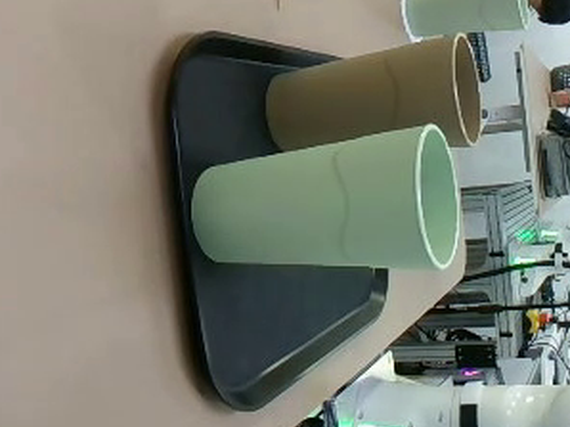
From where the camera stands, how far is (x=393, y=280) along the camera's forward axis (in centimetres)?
79.3

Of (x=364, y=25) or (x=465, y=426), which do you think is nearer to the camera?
(x=364, y=25)

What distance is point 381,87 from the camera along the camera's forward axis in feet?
1.607

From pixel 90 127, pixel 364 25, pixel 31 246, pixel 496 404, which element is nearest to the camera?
pixel 31 246

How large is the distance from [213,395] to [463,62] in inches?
12.41

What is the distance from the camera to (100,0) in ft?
1.265

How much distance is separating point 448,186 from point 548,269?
7.036 feet

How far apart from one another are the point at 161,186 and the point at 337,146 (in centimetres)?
11.3

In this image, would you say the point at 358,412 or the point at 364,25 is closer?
the point at 364,25

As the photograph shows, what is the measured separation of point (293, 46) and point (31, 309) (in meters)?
0.330

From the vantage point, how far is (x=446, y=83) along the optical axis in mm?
463

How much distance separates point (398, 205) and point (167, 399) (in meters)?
0.187

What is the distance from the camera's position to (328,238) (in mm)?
404

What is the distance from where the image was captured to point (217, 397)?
464mm

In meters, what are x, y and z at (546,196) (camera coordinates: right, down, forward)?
(0.902, -0.059, 2.286)

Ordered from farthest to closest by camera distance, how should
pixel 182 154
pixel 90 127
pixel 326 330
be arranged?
1. pixel 326 330
2. pixel 182 154
3. pixel 90 127

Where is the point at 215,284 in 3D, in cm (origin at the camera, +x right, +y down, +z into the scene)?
(-4.8, 4.8, 46.7)

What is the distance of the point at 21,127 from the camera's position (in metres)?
0.331

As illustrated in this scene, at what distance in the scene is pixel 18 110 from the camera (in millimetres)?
329

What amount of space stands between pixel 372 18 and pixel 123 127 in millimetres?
466

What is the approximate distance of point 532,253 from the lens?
2.436 metres

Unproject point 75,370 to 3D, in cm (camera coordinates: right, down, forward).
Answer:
(-11.3, 8.2, 35.2)

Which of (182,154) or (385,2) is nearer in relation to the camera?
(182,154)
